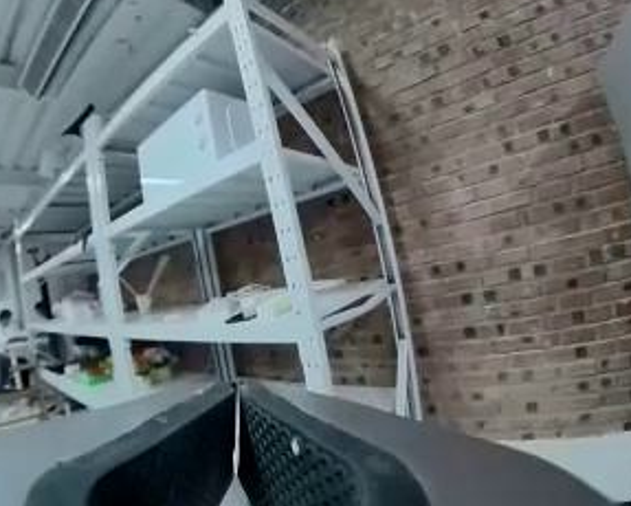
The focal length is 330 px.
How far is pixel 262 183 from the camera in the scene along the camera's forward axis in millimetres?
1036

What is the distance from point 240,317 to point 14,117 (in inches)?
124.37

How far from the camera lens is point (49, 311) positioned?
2.636m

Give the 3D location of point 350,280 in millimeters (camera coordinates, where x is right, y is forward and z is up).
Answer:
(148, 1418, -115)

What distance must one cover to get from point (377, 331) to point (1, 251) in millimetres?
7109

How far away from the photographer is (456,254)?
1204mm

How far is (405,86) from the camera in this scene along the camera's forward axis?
3.979ft

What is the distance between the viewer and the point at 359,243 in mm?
1387

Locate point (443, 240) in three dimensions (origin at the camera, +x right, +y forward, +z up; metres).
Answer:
(0.466, 1.222, 0.040)

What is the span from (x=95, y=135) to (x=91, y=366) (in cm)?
163.2

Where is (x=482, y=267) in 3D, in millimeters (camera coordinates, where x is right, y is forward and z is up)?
(589, 1163, -55)

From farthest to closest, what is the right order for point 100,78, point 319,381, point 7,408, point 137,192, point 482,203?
point 7,408 > point 137,192 > point 100,78 > point 482,203 > point 319,381

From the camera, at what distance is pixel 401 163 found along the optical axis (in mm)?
1265

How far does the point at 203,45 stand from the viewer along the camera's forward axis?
2.698ft

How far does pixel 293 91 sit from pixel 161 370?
5.535ft

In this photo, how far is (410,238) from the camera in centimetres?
128.1

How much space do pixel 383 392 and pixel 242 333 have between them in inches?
28.52

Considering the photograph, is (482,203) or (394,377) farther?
(394,377)

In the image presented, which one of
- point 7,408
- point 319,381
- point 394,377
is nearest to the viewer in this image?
point 319,381

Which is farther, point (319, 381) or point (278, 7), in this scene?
point (278, 7)

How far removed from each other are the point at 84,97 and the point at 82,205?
81.7cm

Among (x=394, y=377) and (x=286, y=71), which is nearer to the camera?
(x=286, y=71)

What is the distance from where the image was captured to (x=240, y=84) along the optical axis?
1129 mm
